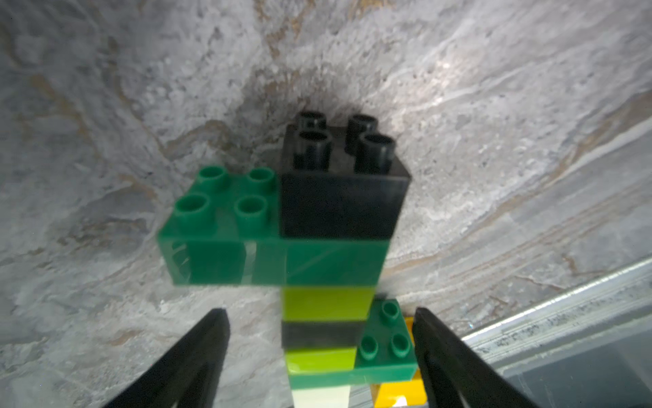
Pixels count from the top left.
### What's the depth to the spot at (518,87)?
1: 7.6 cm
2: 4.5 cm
1

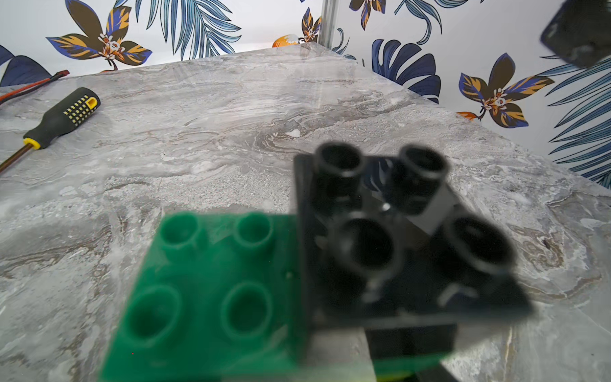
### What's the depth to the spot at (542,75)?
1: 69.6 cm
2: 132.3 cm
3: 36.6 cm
3

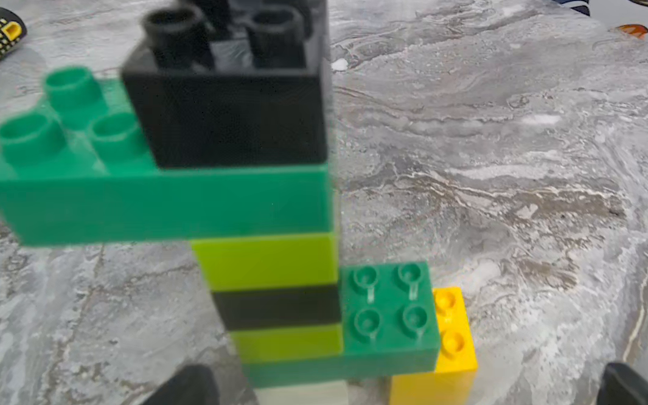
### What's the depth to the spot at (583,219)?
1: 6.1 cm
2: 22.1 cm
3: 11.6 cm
2

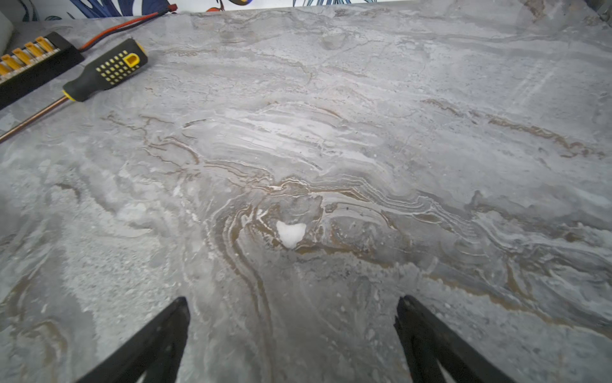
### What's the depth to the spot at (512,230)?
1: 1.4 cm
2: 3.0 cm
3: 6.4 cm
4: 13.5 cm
4

